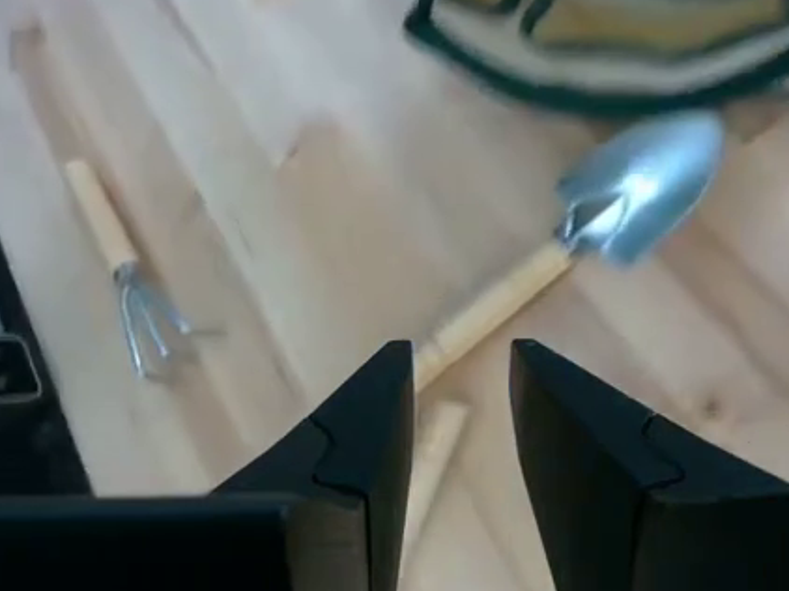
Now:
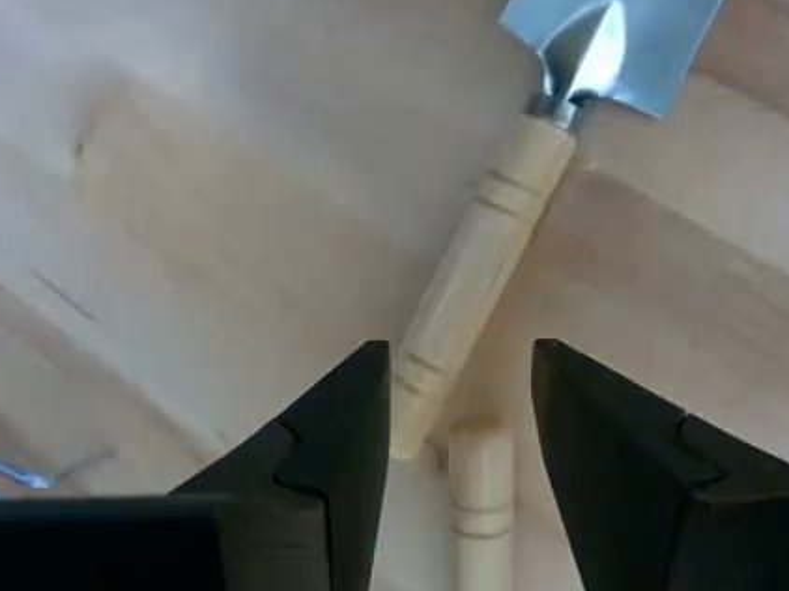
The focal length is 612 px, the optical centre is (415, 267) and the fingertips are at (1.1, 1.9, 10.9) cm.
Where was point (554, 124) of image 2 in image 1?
[563, 247]
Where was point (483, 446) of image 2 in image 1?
[445, 407]
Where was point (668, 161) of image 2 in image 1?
[619, 296]
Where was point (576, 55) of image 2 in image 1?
[593, 215]
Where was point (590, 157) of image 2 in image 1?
[577, 275]
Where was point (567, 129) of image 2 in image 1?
[569, 254]
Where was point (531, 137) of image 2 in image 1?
[548, 249]
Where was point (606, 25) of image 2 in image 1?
[617, 204]
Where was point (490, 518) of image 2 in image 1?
[436, 448]
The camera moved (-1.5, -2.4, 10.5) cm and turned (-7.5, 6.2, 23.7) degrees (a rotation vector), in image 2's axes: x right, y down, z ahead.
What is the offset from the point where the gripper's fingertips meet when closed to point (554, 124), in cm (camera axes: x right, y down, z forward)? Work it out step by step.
Same point in image 1: (563, 247)
Lens distortion: small
Without the rotation = (563, 247) rotated by (7.5, -6.2, -23.7) degrees = (462, 125)
Disparity in x = 462 - 554 = -92 px
Pixels from centre = 462 - 415 = 47 px
Depth = (focal length * move right - pixels from centre * move ahead) / disparity = (612 * (-1.5) - 47 * 10.5) / (-92) = (-918 - 493.5) / (-92) = -1411.5 / (-92) = 15.3 cm
Right of the camera = (x - centre x) * depth / focal length = (554 - 415) * 15.3 / 612 = 3.5 cm
Down from the camera = (y - centre y) * depth / focal length = (124 - 267) * 15.3 / 612 = -3.6 cm
From the fingertips = (right, down, depth) - fingertips = (3.5, -3.6, 15.3) - (1.1, 1.9, 10.9) = (2.4, -5.5, 4.4) cm
Would closing now pinch that exact spot? no
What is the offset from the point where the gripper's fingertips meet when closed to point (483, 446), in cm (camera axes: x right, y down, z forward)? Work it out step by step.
Same point in image 1: (445, 407)
Lens distortion: small
Without the rotation = (445, 407) rotated by (7.5, -6.2, -23.7) degrees = (417, 317)
Disparity in y = 317 - 446 = -129 px
Pixels from centre = 317 - 267 = 50 px
Depth = (focal length * move down - pixels from centre * move ahead) / disparity = (612 * (-2.4) - 50 * 10.5) / (-129) = (-1468.8 - 525) / (-129) = -1993.8 / (-129) = 15.5 cm
Right of the camera = (x - centre x) * depth / focal length = (483 - 415) * 15.5 / 612 = 1.7 cm
Down from the camera = (y - centre y) * depth / focal length = (446 - 267) * 15.5 / 612 = 4.5 cm
From the fingertips = (right, down, depth) - fingertips = (1.7, 4.5, 15.5) - (1.1, 1.9, 10.9) = (0.6, 2.6, 4.6) cm
Would closing now pinch that exact spot? no
